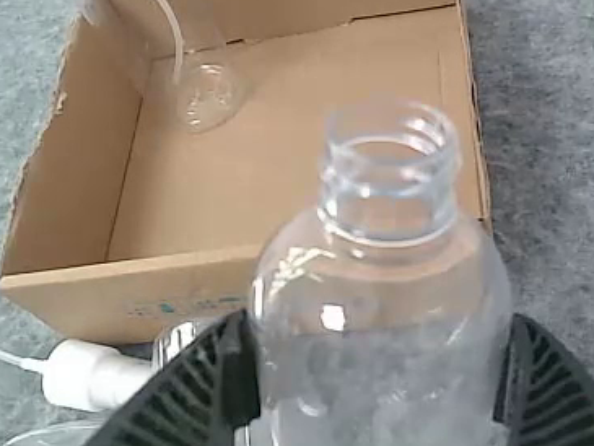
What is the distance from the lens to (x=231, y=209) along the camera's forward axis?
1.287 ft

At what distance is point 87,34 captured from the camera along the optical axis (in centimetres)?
41.8

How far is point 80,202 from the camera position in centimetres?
39.0

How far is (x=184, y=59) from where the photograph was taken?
393 millimetres

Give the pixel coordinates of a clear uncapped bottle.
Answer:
(386, 201)

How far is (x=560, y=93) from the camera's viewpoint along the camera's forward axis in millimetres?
372

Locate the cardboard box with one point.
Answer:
(95, 248)

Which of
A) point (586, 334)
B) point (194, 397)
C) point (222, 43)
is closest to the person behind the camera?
point (194, 397)

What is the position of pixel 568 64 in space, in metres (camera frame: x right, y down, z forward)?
(0.146, -0.085, 0.380)

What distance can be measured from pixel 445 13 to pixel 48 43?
0.262 m

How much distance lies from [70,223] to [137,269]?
0.299 feet

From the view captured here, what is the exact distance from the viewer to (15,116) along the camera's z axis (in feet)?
1.539

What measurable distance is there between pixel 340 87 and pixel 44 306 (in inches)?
7.57

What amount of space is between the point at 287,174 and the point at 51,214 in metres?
0.116

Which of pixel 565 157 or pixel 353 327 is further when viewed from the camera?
pixel 565 157

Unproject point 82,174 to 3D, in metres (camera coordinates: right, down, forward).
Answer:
(-0.110, -0.025, 0.396)

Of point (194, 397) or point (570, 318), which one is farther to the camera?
point (570, 318)

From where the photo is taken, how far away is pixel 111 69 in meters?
0.435

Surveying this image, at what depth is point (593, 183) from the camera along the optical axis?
0.339 meters
